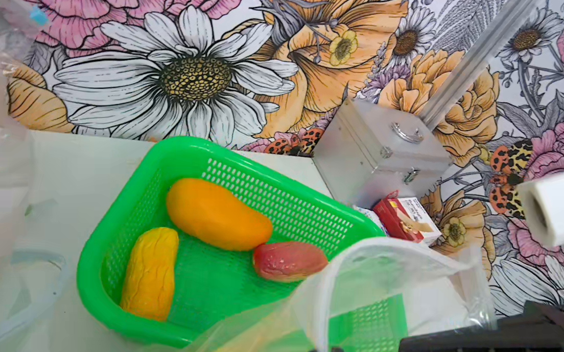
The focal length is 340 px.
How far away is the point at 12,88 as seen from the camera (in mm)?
477

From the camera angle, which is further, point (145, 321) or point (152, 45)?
point (152, 45)

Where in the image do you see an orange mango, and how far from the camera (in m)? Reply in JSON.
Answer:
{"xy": [215, 214], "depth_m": 0.476}

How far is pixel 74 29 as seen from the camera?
44.8cm

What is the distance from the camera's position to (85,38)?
0.460 metres

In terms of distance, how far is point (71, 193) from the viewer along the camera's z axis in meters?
0.481

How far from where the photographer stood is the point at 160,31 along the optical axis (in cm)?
48.2

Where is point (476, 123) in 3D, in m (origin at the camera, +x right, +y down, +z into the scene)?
(0.456, -0.117, 0.747)

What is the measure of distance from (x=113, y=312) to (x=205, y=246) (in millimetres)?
192

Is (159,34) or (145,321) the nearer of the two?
(145,321)

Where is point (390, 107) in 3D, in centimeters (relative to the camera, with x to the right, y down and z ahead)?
(25.7, -15.1, 77.6)

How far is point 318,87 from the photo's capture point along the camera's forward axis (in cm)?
65.4

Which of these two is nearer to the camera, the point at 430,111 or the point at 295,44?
the point at 295,44

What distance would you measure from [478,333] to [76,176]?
0.504 meters

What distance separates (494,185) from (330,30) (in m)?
0.483

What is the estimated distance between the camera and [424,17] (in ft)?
2.041

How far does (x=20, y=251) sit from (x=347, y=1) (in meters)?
0.529

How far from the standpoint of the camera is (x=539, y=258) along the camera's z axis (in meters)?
0.629

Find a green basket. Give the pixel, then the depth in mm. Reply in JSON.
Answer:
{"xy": [92, 261], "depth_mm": 341}
